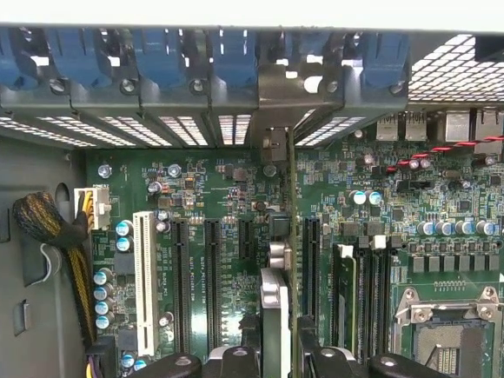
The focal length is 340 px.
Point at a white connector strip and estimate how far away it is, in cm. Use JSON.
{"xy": [143, 219], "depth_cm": 19.8}
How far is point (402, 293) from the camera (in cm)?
22.5
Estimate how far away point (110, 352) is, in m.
0.207
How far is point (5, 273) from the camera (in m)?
0.144
